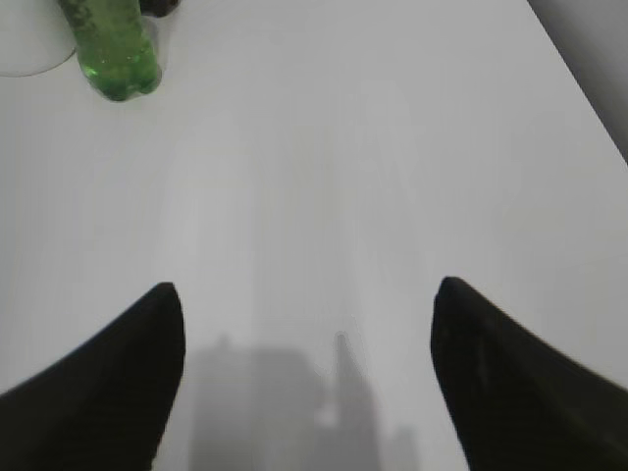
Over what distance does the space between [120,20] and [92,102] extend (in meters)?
0.080

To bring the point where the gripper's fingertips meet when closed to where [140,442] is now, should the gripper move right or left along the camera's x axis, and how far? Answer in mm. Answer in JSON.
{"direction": "left", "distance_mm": 33}

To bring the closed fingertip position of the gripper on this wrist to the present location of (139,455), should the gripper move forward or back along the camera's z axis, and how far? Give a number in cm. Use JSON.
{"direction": "back", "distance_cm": 2.8}

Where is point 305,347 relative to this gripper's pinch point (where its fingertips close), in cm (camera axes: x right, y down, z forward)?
(-0.5, 5.3, 16.8)

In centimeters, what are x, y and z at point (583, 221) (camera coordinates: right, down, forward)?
(19.3, 0.3, 35.0)

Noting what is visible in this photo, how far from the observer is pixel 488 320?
0.096 metres

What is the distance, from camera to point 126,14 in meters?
0.351

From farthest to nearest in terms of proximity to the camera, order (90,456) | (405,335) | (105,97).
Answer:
(105,97) → (405,335) → (90,456)

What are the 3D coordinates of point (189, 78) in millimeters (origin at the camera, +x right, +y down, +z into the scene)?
(-110, -121, 420)

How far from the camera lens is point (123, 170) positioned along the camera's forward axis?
36.0 cm

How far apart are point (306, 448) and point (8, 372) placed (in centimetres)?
17.4

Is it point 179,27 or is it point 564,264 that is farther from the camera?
point 179,27

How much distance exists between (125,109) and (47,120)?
0.059m

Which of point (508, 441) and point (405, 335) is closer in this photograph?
point (508, 441)

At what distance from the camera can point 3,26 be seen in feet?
1.243

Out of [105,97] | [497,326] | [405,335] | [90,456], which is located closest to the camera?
[90,456]

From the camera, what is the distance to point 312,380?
27.9 centimetres

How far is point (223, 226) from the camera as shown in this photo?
1.101 ft

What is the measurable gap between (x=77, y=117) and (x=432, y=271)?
30.0cm

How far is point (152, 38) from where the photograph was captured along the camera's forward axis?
450 mm

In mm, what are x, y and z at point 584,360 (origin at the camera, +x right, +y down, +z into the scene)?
(161, 86, 292)

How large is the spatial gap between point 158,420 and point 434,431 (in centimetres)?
20.4

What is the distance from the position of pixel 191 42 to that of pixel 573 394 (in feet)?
1.473

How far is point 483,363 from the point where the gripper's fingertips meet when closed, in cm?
4.4

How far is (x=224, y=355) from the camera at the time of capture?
0.934ft

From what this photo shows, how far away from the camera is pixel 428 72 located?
0.437 meters

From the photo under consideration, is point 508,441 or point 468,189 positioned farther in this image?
point 468,189
